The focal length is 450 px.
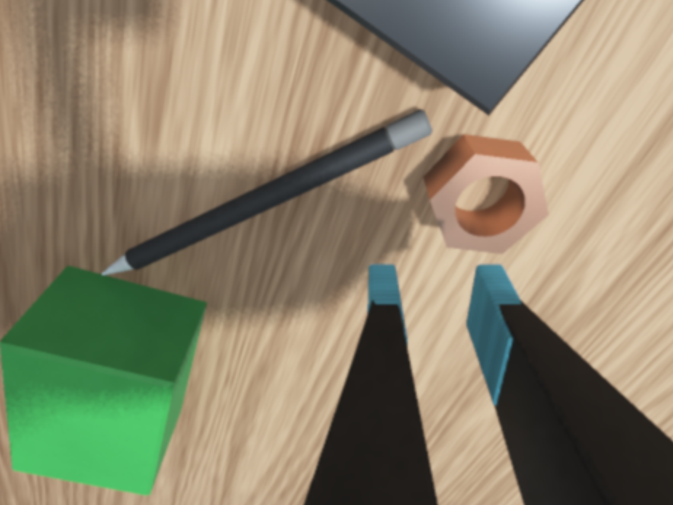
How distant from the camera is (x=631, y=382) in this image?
20.4cm

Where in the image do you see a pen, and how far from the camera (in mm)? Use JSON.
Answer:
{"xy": [278, 191], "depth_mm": 146}

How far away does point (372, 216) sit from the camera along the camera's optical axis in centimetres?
16.0

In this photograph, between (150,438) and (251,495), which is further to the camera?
(251,495)

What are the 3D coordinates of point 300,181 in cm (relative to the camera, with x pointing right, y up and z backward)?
(-1.1, 2.3, -14.4)

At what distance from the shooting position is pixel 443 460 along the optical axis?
0.794 feet

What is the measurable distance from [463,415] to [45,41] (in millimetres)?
220

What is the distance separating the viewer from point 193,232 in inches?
6.14

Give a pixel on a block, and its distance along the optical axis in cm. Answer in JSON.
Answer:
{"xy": [98, 379], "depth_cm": 14.7}

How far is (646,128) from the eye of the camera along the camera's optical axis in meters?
0.139

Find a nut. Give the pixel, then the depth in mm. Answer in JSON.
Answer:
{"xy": [497, 217], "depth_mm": 149}

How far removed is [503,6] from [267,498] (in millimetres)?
272

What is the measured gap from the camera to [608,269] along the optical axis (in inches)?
6.68

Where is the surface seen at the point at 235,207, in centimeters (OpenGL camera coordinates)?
(-3.3, 1.5, -15.1)

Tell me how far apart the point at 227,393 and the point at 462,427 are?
0.380 feet

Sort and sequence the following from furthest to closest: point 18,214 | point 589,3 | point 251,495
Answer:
1. point 251,495
2. point 18,214
3. point 589,3

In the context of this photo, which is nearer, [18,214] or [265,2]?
[265,2]

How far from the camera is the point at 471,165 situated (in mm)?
130

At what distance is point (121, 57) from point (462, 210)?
0.116 meters

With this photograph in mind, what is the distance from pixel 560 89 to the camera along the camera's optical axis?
134mm
